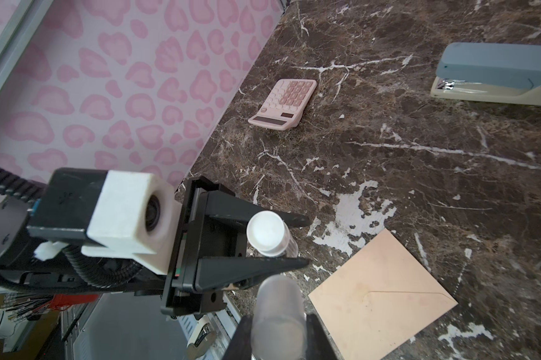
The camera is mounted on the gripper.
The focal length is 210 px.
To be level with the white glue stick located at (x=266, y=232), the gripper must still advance 1.7 in.
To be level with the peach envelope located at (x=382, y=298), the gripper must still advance 5.2 in.
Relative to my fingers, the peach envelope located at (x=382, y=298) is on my right.
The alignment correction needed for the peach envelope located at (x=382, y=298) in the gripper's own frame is 5.8 in to the right and 6.8 in down.
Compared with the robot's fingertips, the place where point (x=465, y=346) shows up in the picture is lower.
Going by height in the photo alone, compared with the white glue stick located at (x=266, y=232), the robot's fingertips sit lower.
